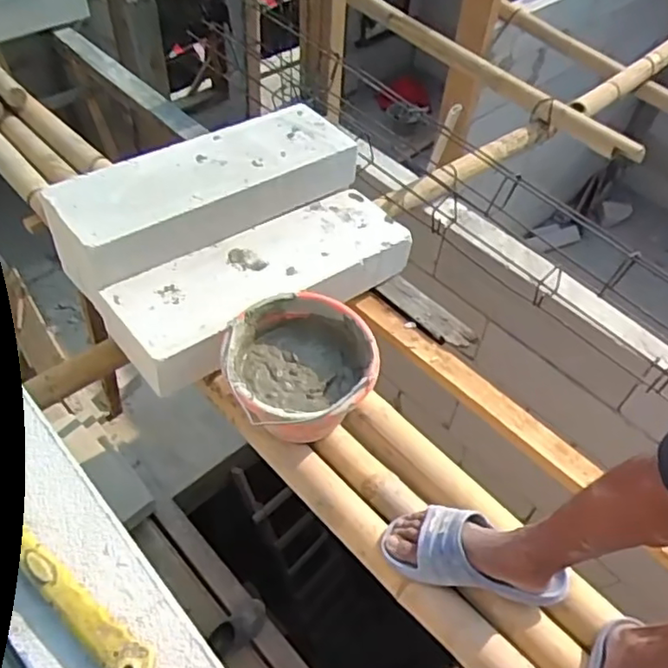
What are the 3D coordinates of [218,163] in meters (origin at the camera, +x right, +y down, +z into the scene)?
(-0.220, -0.324, 1.188)

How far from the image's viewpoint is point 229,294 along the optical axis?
1092mm

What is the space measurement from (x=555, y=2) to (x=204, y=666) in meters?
2.437

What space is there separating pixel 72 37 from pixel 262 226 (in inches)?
42.71

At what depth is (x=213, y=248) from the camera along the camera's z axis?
114.6 centimetres

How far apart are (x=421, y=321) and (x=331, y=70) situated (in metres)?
0.707

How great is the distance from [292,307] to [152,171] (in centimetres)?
38.0

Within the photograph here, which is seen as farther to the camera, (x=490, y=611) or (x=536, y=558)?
(x=490, y=611)

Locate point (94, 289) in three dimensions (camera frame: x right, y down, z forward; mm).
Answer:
(-414, -77, 1078)

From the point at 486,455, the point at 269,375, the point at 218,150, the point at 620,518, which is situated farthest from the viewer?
the point at 486,455

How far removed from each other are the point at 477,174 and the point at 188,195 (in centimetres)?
75.8

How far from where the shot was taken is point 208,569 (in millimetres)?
2332

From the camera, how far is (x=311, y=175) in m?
1.222

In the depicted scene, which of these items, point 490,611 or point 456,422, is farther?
point 456,422

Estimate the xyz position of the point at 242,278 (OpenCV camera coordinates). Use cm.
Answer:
(-16.4, -10.0, 112.1)

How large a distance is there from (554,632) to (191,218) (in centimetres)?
87.6

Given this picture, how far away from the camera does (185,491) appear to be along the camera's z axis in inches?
102.65

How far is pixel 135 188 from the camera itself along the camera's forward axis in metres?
1.111

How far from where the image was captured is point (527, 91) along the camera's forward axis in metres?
1.862

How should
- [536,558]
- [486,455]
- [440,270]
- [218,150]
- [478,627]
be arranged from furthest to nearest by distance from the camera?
[486,455] → [440,270] → [218,150] → [478,627] → [536,558]

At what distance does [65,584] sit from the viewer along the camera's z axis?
0.434 meters

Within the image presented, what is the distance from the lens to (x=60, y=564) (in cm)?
44.8

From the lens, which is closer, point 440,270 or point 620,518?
point 620,518
